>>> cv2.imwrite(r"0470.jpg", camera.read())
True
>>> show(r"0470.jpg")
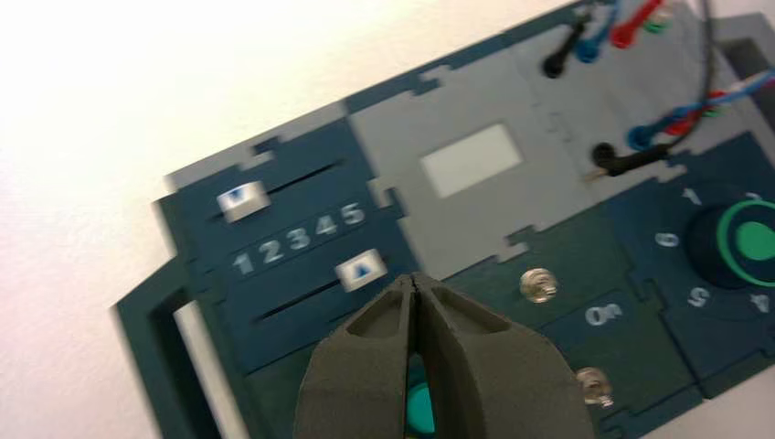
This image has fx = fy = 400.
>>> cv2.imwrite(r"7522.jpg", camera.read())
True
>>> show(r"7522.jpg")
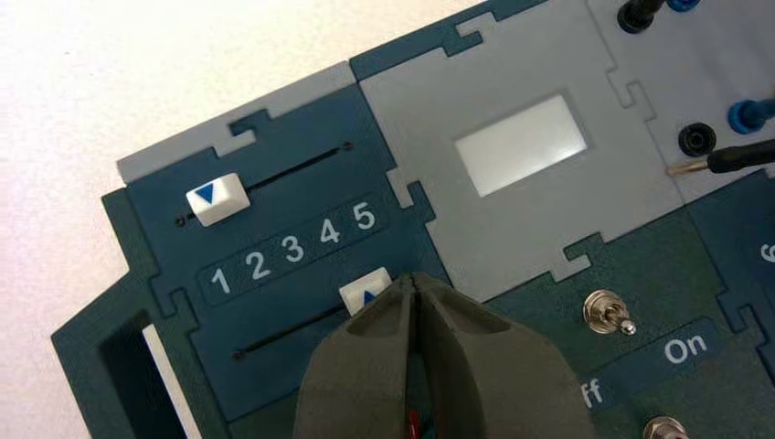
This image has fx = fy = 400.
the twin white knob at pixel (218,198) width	1.9 centimeters
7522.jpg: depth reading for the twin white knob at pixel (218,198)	13.6 centimeters
